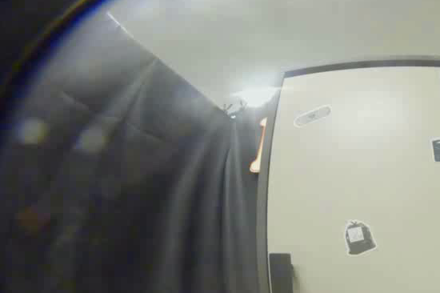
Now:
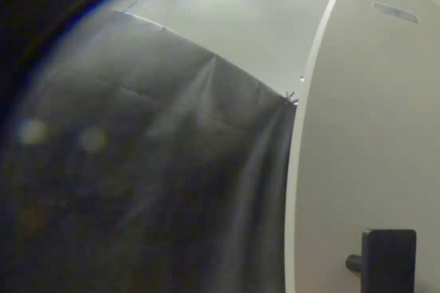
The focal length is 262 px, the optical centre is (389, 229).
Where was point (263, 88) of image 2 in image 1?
[199, 97]
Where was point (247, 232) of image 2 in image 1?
[185, 257]
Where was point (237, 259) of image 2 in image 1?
[178, 287]
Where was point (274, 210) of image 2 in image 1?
[211, 232]
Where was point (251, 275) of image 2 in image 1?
out of view
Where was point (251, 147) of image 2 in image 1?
[187, 165]
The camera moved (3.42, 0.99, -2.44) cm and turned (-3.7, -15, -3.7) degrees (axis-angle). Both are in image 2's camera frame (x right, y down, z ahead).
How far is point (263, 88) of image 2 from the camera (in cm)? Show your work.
Match in image 1: (199, 97)
Lens distortion: too large to triangulate
Depth ≈ 88.9 cm
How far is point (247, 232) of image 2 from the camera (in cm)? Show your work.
Match in image 1: (185, 257)
Lens distortion: too large to triangulate
Depth ≈ 93.1 cm
